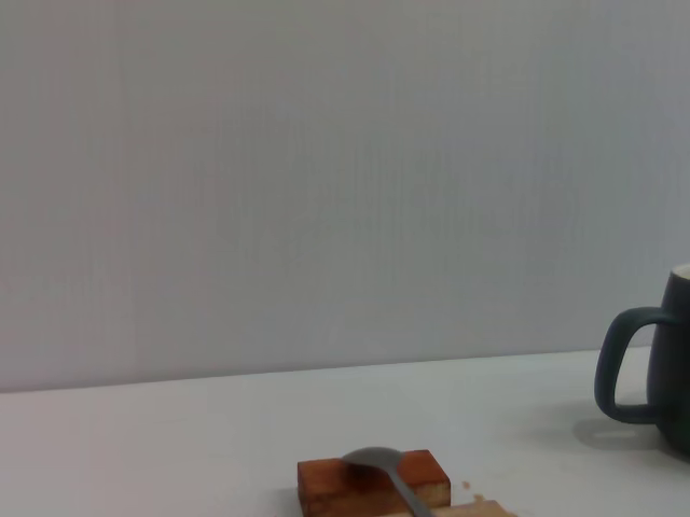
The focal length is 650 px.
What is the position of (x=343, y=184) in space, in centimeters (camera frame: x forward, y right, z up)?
(45.0, 0.4, 5.3)

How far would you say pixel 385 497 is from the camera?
279 mm

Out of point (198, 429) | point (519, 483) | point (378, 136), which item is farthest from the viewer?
point (378, 136)

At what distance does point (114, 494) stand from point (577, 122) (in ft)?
1.249

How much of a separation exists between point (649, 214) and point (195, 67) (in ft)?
1.133

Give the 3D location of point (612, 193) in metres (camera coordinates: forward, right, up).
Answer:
(0.489, 0.203, 0.050)

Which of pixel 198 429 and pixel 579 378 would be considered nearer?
pixel 198 429

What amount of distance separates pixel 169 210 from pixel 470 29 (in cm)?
23.2

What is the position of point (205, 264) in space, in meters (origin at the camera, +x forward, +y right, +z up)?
(0.444, -0.089, -0.002)

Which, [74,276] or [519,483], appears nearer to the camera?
[519,483]

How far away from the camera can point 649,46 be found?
0.466m

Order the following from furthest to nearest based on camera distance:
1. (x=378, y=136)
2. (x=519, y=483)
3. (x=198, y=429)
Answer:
(x=378, y=136)
(x=198, y=429)
(x=519, y=483)

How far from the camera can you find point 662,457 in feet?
1.145

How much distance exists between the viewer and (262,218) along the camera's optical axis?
0.444 metres

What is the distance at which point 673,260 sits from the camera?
0.511m

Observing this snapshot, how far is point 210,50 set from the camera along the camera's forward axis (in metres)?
0.412

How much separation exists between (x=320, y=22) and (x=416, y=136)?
9.8 cm

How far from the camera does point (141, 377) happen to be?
0.456 meters

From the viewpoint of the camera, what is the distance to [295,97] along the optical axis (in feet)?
1.410

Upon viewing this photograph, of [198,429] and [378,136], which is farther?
[378,136]

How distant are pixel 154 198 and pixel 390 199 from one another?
0.159 metres

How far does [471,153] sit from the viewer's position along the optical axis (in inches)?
18.17

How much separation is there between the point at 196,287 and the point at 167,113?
0.116 metres
